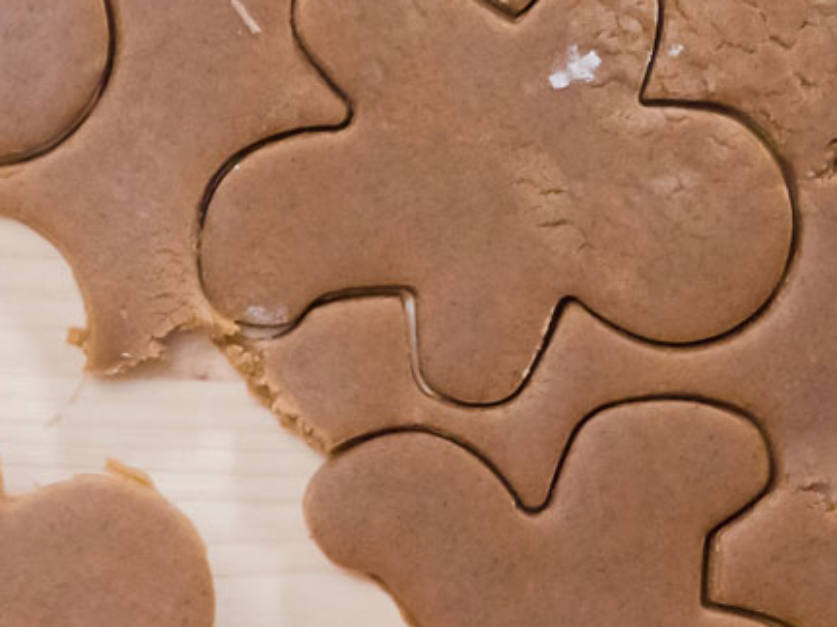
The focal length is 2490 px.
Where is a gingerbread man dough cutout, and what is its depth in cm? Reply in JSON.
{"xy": [494, 164], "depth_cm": 39.2}
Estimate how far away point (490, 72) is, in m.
0.393
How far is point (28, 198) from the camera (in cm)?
39.5
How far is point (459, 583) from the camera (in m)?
0.388
